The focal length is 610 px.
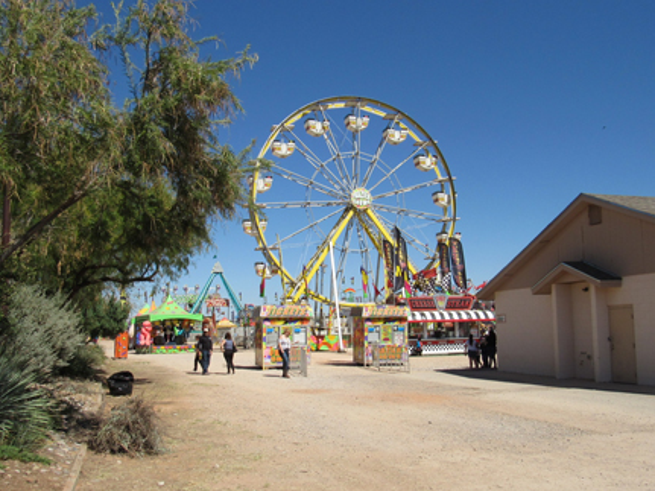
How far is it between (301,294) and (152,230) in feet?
93.5

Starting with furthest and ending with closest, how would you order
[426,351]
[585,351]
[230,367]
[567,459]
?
1. [426,351]
2. [230,367]
3. [585,351]
4. [567,459]

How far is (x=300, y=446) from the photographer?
8358 millimetres

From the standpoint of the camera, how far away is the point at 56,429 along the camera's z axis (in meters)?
8.79

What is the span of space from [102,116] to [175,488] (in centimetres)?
437

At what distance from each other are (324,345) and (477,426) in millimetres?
28423

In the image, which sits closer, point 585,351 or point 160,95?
point 160,95

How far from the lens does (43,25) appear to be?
7388mm

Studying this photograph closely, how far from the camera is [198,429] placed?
9700mm

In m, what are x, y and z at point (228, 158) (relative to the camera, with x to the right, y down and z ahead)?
(-1.40, -1.22, 8.76)

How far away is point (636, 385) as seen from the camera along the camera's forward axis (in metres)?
15.5

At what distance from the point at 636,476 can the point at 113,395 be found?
1162cm

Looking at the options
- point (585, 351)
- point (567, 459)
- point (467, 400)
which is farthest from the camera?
point (585, 351)

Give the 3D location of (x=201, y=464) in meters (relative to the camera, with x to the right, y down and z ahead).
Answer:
(-1.52, 2.65, 7.25)

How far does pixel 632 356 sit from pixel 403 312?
10.0 m

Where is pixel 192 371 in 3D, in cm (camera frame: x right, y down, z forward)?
(-506, 474, 2267)

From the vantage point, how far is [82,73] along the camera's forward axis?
7292 mm

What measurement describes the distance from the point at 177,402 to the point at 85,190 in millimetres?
6876

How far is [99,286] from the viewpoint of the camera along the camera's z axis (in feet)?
68.0

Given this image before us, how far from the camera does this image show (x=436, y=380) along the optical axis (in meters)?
18.1

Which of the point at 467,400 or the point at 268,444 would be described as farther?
the point at 467,400

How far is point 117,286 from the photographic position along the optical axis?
19.9 metres

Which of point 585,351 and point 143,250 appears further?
point 585,351
